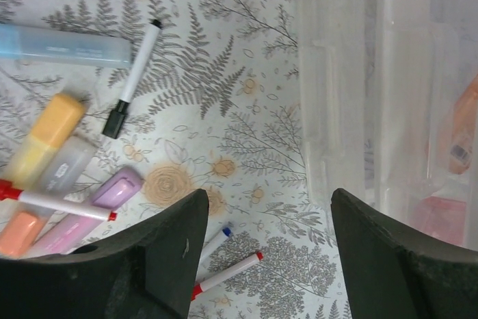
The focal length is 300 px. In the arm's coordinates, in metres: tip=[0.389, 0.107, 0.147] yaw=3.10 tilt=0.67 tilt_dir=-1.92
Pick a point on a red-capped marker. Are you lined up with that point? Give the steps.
Red-capped marker: pixel (254, 259)
Spot straight below the gripper: (236, 142)
Error right in the image ~ 0.013 m
Error up in the image ~ -0.127 m
Image right, in the arm's axes = (cos(yaw), sin(yaw)) = (cos(3.10), sin(3.10)) = (-0.999, 0.042)
Image up, in the arm's axes = (-sin(yaw), cos(yaw)) = (-0.042, -0.999)
Move = error right * image right + error up * image up = 0.013 * (-0.999, 0.042) + (-0.127) * (-0.042, -0.999) = (-0.008, 0.127) m
Goal = tip + move = (0.389, 0.107) + (-0.008, 0.127) = (0.381, 0.234) m
Length of the move = sqrt((-0.008)**2 + 0.127**2) = 0.127 m
Lined up (within 0.02 m)? 0.127 >= 0.02, so no
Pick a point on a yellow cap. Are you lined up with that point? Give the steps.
Yellow cap: pixel (61, 115)
Spot straight below the gripper: (236, 142)
Error right in the image ~ -0.138 m
Error up in the image ~ 0.032 m
Image right, in the arm's axes = (cos(yaw), sin(yaw)) = (cos(3.10), sin(3.10)) = (-0.999, 0.042)
Image up, in the arm's axes = (-sin(yaw), cos(yaw)) = (-0.042, -0.999)
Move = error right * image right + error up * image up = -0.138 * (-0.999, 0.042) + 0.032 * (-0.042, -0.999) = (0.137, -0.038) m
Goal = tip + move = (0.389, 0.107) + (0.137, -0.038) = (0.526, 0.069) m
Length of the move = sqrt(0.137**2 + (-0.038)**2) = 0.142 m
Lined up (within 0.02 m)? 0.142 >= 0.02, so no
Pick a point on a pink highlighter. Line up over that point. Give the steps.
Pink highlighter: pixel (122, 185)
Spot straight below the gripper: (236, 142)
Error right in the image ~ -0.103 m
Error up in the image ~ -0.030 m
Image right, in the arm's axes = (cos(yaw), sin(yaw)) = (cos(3.10), sin(3.10)) = (-0.999, 0.042)
Image up, in the arm's axes = (-sin(yaw), cos(yaw)) = (-0.042, -0.999)
Move = error right * image right + error up * image up = -0.103 * (-0.999, 0.042) + (-0.030) * (-0.042, -0.999) = (0.104, 0.026) m
Goal = tip + move = (0.389, 0.107) + (0.104, 0.026) = (0.493, 0.133) m
Length of the move = sqrt(0.104**2 + 0.026**2) = 0.107 m
Already lined up (within 0.02 m)? 0.107 >= 0.02, so no
